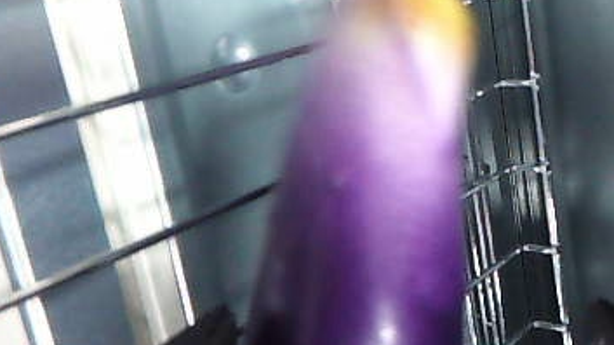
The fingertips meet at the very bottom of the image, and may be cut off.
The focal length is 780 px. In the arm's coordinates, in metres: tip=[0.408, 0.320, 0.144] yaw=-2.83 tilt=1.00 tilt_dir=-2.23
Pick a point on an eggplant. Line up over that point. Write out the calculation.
Eggplant: pixel (364, 317)
Going straight down, the gripper lands at: (416, 329)
Offset right in the image ≈ -0.014 m
Offset up in the image ≈ 0.003 m
Image right, in the arm's axes = (cos(yaw), sin(yaw)) = (cos(-2.83), sin(-2.83)) = (-0.952, -0.307)
Image up, in the arm's axes = (-sin(yaw), cos(yaw)) = (0.307, -0.952)
Move = offset right * image right + offset up * image up = -0.014 * (-0.952, -0.307) + 0.003 * (0.307, -0.952) = (0.014, 0.001) m
New position = tip + move = (0.408, 0.320) + (0.014, 0.001) = (0.422, 0.321) m
Length of the move = sqrt(0.014^2 + 0.001^2) = 0.014 m
Lined up before the move (within 0.02 m)? 0.014 < 0.02, so yes
